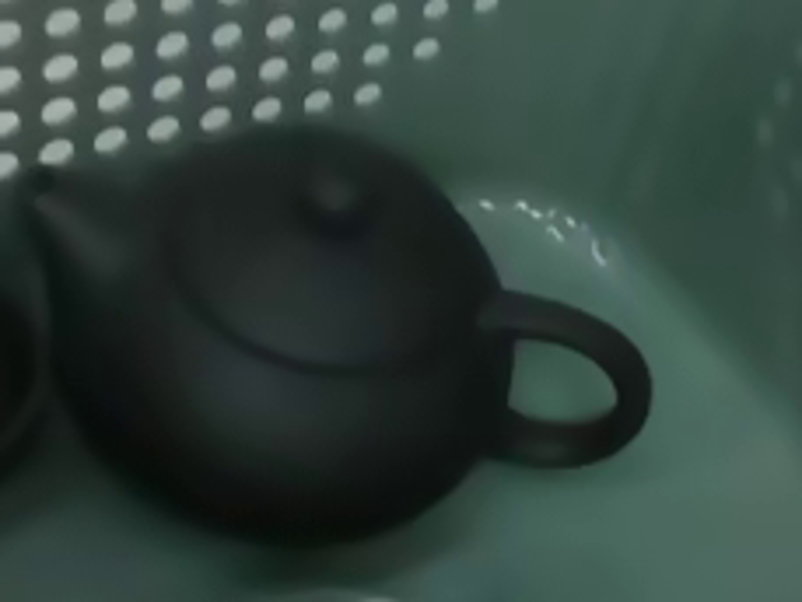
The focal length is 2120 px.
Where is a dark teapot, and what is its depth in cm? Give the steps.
Location: (292, 330)
Opposite edges: (304, 127), (385, 525)
Size in the image = sqrt((385 - 304)**2 + (525 - 127)**2) = 406 px
Physical size ~ 7.3 cm
Distance from the camera = focal length * physical size / size in the image = 2120 * 7.3 / 406 = 38.1 cm
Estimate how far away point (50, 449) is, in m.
0.39
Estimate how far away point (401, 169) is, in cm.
38.0
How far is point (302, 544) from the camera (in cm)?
37.7
